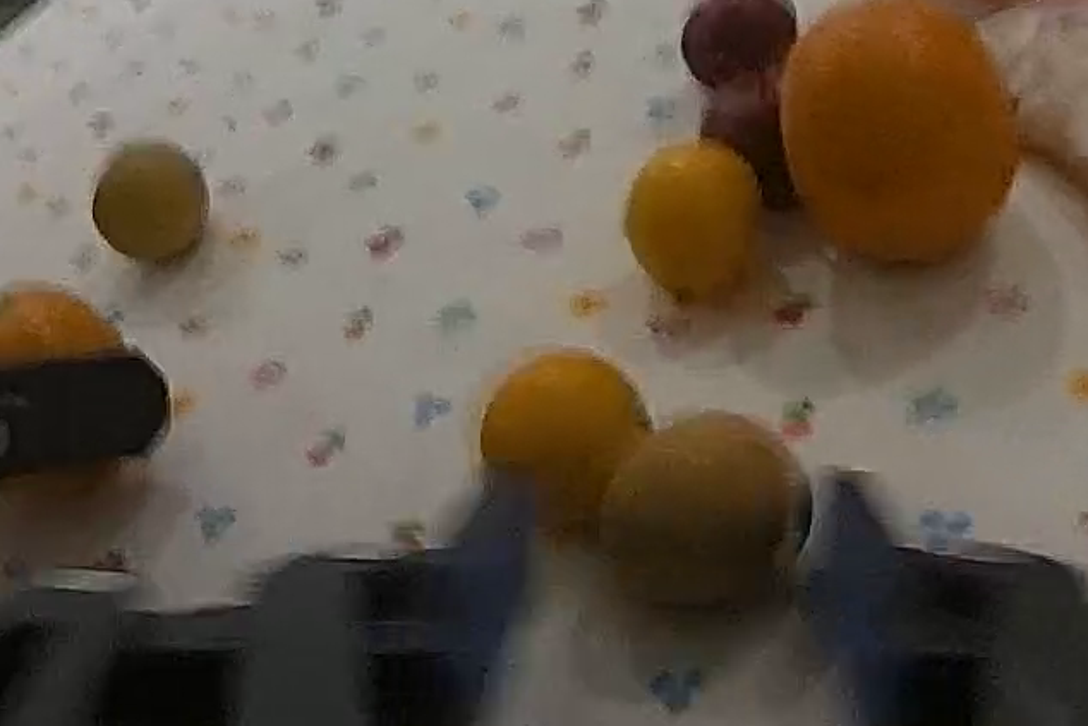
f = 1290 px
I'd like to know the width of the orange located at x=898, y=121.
3.7 centimetres
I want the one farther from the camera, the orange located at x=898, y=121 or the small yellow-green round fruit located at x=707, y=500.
the orange
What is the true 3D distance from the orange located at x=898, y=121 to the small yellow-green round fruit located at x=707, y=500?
7.1 centimetres
